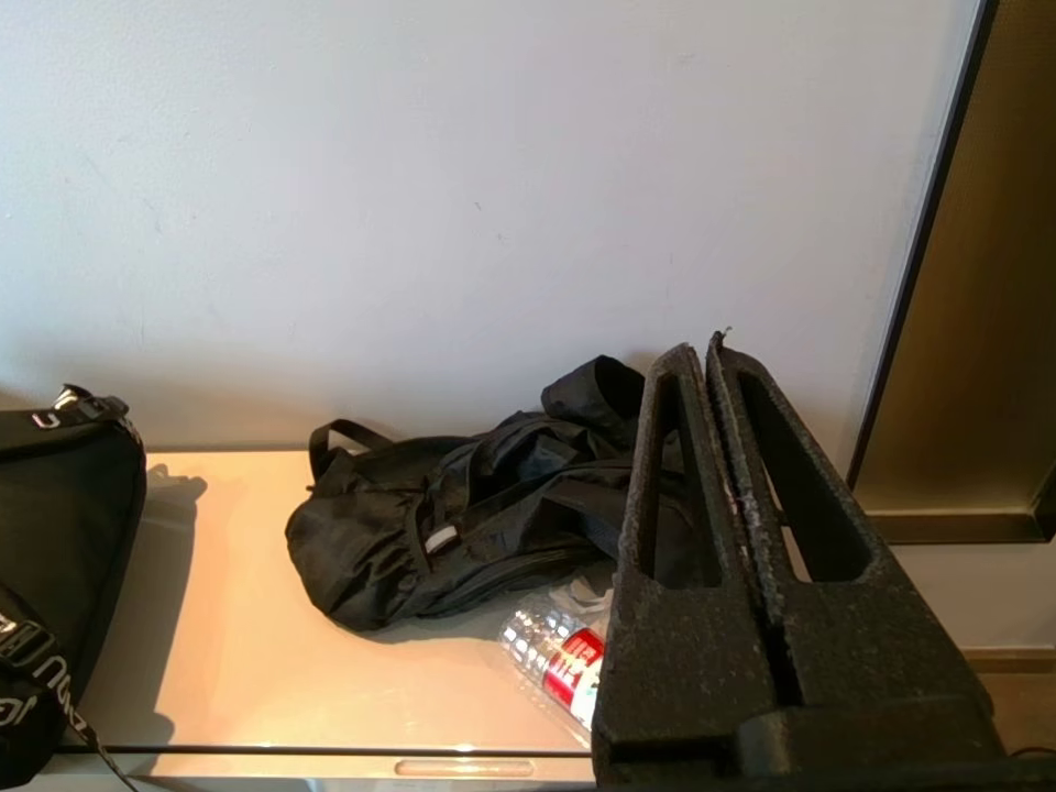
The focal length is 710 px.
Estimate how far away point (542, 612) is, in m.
0.636
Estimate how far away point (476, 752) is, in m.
0.621
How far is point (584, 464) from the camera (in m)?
0.651
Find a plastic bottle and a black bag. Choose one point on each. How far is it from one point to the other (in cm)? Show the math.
Plastic bottle: at (552, 645), depth ≈ 61.2 cm
Black bag: at (19, 480), depth ≈ 62.5 cm
Offset in the image plane ≈ 49.8 cm
Depth offset = 62.5 - 61.2 = 1.3 cm
Total distance = √(offset in the image plane² + depth offset²) = √(49.8² + 1.3²) = 49.8 cm
